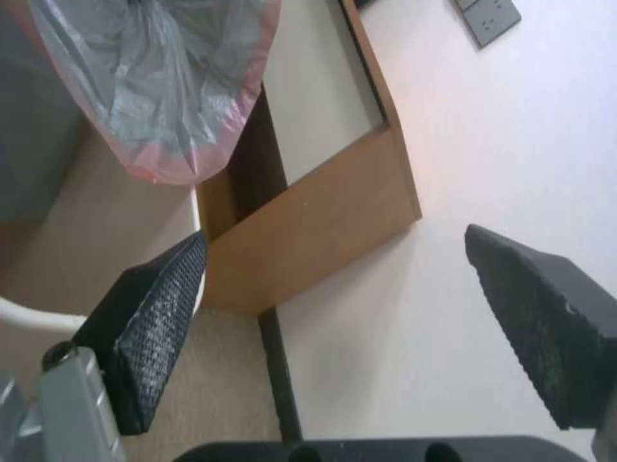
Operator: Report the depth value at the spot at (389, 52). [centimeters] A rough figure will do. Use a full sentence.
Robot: In this image, the depth of the spot at (389, 52) is roughly 79 centimeters.
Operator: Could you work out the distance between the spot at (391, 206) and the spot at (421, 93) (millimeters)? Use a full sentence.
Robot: The distance of the spot at (391, 206) from the spot at (421, 93) is about 281 millimeters.
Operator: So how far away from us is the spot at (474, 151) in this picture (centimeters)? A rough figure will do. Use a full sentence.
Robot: The camera sees the spot at (474, 151) at a depth of 65 centimeters.
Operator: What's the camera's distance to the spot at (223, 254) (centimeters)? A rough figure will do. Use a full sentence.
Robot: The distance between the lens and the spot at (223, 254) is 51 centimeters.
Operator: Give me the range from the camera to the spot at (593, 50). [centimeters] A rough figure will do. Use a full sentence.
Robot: The camera sees the spot at (593, 50) at a depth of 61 centimeters.
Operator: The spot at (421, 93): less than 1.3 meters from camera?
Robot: Yes
